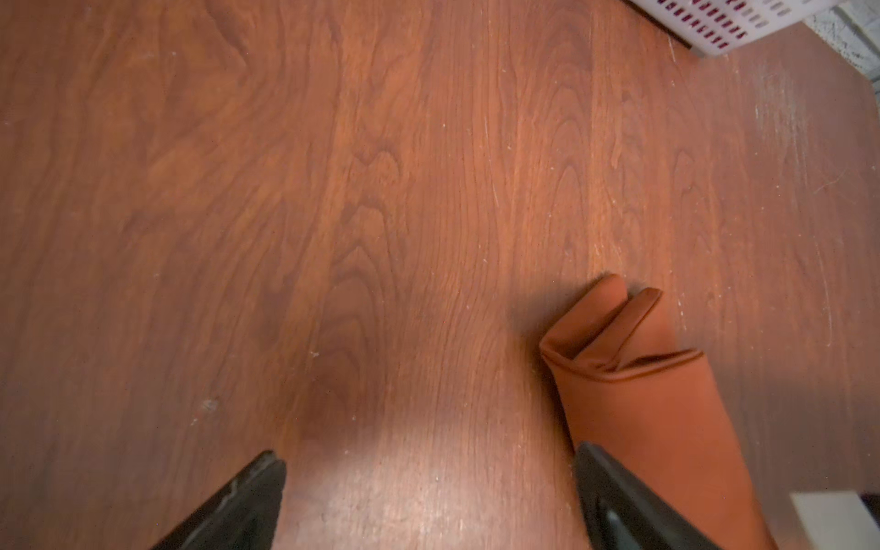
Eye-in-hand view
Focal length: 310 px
1. L/R offset to the basket seen at x=723, y=23 from the tips?
Right by 10.2 inches.
2. Robot, how far are your fingertips from the plain rust-orange cloth skirt seen at x=643, y=404?
4.8 inches.
3. How far does the arm still need to advance before the fingertips are even with the basket seen at x=723, y=23?
11.0 inches.
4. The basket seen at x=723, y=23: how far above or below the gripper axis, as the wrist camera sees it?
Up by 6.2 inches.
